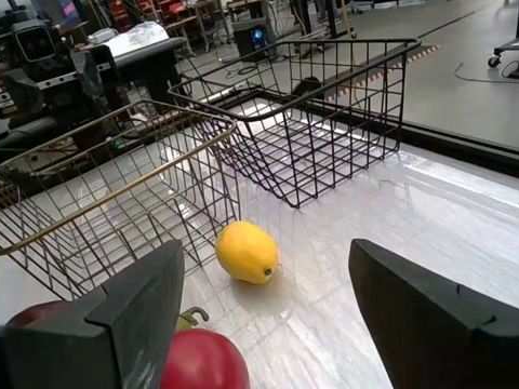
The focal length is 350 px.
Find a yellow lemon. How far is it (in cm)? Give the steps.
Position in the image: (245, 246)
Edge pixels: (223, 229), (271, 276)
Size in the image = √((271 - 223)² + (276 - 229)²) = 67 px
Physical size ≈ 6.0 cm
Depth = focal length × physical size / size in the image = 350 × 6.0 / 67 = 31.3 cm
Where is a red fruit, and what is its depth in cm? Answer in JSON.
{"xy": [204, 363], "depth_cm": 19.4}
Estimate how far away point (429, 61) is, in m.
3.248
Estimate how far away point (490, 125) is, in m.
2.022
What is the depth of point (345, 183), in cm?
41.0
